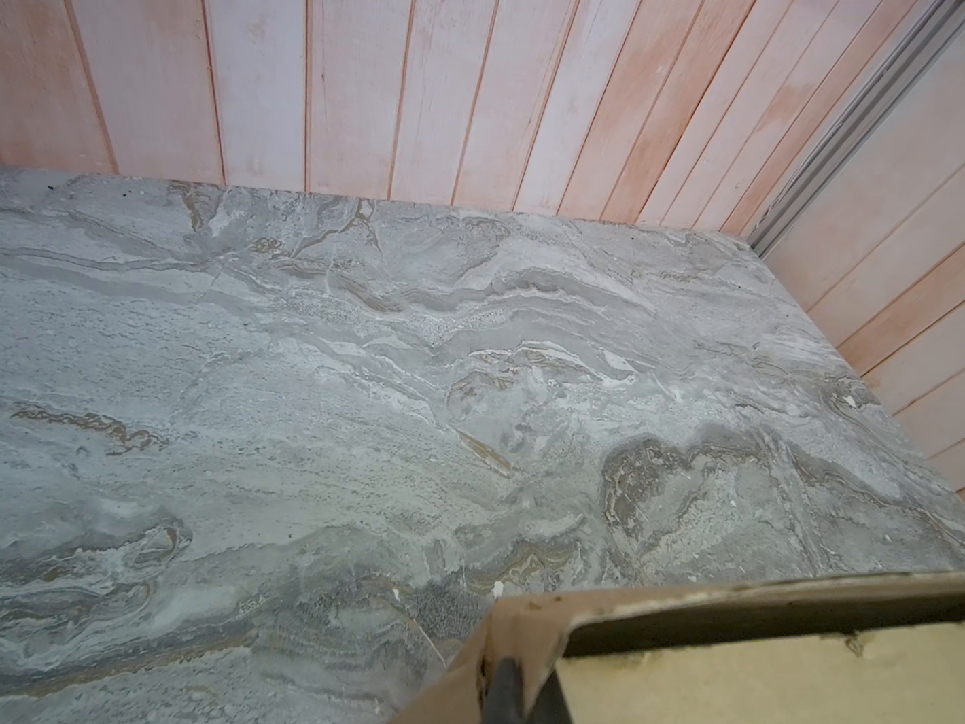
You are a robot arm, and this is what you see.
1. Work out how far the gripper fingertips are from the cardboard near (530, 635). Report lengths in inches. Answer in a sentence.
The distance from the fingertips to the cardboard near (530, 635) is 0.7 in.
